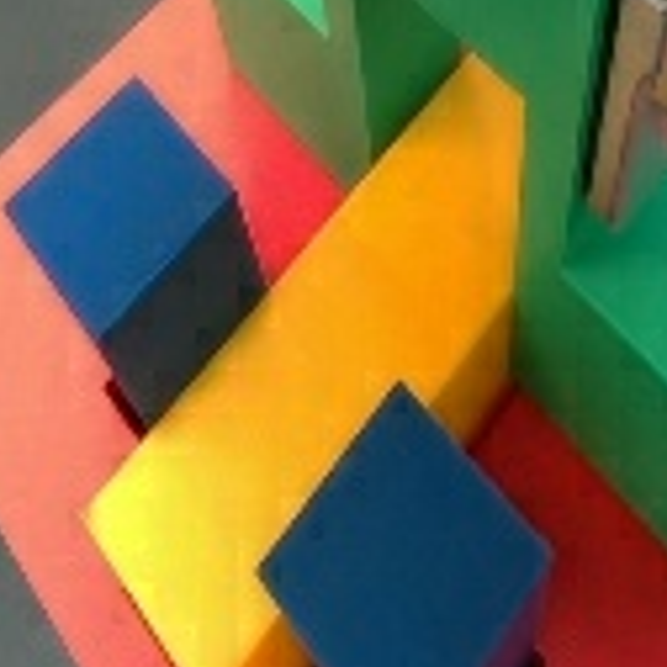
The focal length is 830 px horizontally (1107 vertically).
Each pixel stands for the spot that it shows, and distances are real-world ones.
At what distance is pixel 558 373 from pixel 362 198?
0.05 meters

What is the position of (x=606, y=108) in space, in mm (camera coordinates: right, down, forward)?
(40, -25, 116)

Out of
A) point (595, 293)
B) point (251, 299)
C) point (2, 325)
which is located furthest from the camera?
point (2, 325)

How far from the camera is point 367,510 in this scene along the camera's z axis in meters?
0.12

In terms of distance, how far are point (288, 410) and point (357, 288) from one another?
0.02m

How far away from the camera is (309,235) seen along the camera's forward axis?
0.20 meters

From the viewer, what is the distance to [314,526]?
121 mm

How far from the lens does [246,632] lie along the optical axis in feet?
0.47

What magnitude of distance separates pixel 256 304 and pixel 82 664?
0.06 m

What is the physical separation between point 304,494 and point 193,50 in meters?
0.12

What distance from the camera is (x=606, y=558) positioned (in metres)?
0.17

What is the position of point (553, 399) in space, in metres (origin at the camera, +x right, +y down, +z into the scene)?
(0.046, 0.010, 0.171)

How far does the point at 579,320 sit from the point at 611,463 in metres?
0.03

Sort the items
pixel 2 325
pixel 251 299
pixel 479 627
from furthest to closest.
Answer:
pixel 2 325
pixel 251 299
pixel 479 627

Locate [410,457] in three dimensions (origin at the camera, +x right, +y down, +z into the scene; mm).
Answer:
(11, 13, 122)

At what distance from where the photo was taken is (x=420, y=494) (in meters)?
0.12

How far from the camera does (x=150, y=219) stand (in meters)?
0.14

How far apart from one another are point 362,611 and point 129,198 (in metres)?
0.07

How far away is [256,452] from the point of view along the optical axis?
6.02 inches

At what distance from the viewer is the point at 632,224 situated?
145 millimetres

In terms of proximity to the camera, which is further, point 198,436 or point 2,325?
point 2,325

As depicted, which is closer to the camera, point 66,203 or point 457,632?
point 457,632

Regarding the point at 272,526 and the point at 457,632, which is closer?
the point at 457,632
